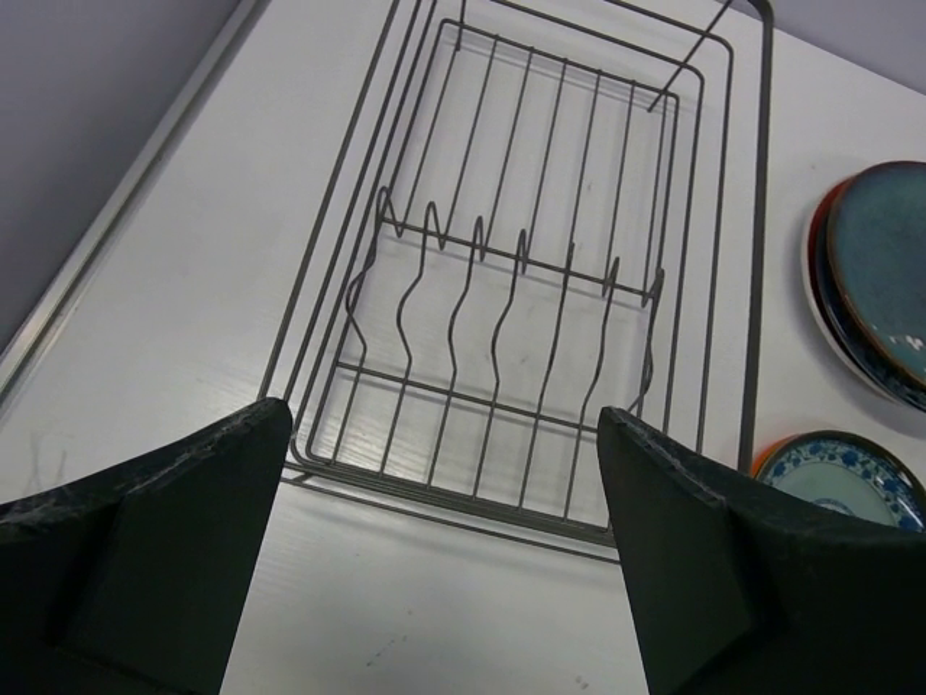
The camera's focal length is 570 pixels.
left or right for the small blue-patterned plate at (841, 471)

Right

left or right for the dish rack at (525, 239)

Right

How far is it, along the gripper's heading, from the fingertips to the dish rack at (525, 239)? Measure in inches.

10.3 inches

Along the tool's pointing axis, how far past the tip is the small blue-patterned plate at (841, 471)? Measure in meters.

0.115 meters

